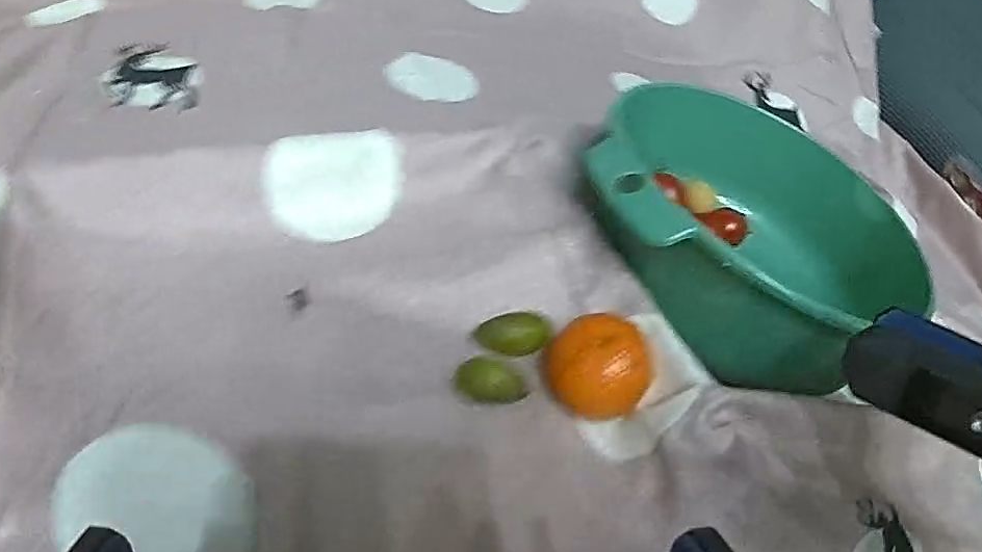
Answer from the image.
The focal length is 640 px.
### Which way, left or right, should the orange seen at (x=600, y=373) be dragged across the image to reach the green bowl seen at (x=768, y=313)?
right

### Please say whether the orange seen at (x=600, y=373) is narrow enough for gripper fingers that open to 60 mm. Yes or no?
yes

